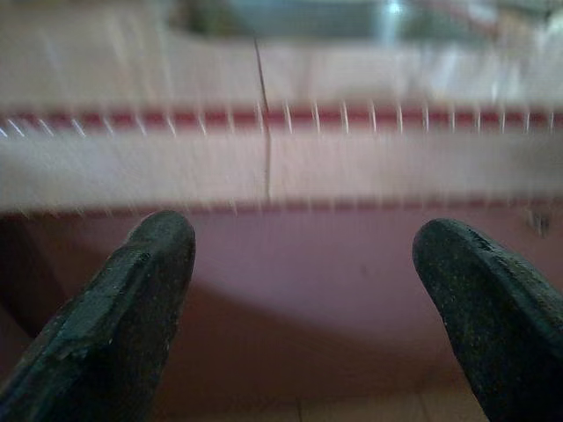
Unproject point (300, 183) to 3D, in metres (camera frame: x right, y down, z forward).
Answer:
(0.013, -0.022, 0.290)

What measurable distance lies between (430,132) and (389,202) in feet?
0.276

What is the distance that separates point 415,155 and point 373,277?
0.207 m

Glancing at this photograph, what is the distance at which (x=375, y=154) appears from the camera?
0.271m

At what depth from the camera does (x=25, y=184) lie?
265 millimetres

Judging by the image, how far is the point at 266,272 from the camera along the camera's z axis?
1.334 ft

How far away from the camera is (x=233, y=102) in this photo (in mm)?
245

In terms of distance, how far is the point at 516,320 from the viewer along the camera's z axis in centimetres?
6.3

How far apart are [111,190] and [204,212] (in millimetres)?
78

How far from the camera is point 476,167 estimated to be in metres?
0.293

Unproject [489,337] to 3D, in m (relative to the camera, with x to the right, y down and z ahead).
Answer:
(0.041, 0.025, 0.071)

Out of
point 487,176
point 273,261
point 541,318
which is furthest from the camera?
point 273,261

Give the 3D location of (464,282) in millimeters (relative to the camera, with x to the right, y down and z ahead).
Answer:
(40, 16, 79)

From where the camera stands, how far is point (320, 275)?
0.424m

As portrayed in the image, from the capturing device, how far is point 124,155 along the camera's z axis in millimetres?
254

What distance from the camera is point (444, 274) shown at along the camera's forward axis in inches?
3.48

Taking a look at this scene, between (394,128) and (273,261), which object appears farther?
(273,261)

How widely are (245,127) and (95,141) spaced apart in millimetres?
102

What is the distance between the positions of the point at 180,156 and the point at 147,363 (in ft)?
0.677

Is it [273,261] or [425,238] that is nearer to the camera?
[425,238]

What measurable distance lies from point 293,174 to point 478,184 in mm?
169

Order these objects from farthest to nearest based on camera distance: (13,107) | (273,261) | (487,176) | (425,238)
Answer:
(273,261)
(487,176)
(13,107)
(425,238)

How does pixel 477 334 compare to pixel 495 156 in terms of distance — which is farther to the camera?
pixel 495 156
